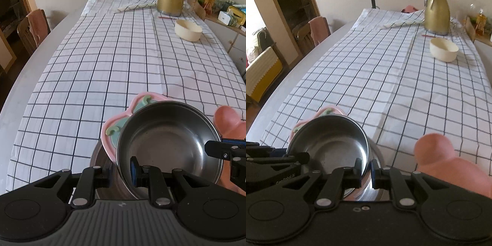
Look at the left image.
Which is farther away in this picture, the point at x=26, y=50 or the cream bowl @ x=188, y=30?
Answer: The point at x=26, y=50.
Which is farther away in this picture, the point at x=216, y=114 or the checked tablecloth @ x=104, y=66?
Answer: The checked tablecloth @ x=104, y=66.
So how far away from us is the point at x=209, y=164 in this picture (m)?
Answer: 0.146 m.
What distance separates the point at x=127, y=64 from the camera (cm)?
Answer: 37.3 cm.
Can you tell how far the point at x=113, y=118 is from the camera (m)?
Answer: 0.172 m.
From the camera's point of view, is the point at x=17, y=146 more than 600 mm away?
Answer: Nope.
